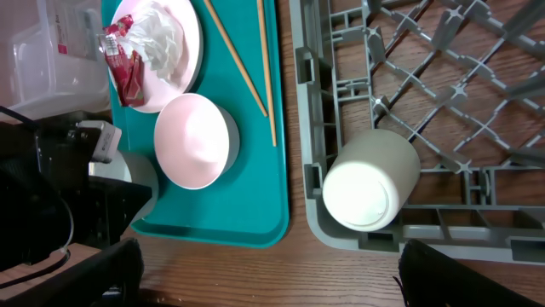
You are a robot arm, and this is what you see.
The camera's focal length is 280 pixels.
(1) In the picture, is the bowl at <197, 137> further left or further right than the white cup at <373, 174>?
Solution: Left
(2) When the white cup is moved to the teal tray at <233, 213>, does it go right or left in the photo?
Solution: Left
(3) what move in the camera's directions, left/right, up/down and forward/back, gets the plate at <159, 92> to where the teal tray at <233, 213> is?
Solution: Right 11.7 cm, down 17.5 cm, back 3.4 cm
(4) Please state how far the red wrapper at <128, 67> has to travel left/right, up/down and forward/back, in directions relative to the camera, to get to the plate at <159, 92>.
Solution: Right 4.7 cm, down 3.7 cm, forward 0.3 cm
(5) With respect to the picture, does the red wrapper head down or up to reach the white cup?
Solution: Down
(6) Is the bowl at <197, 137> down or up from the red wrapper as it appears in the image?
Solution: Down
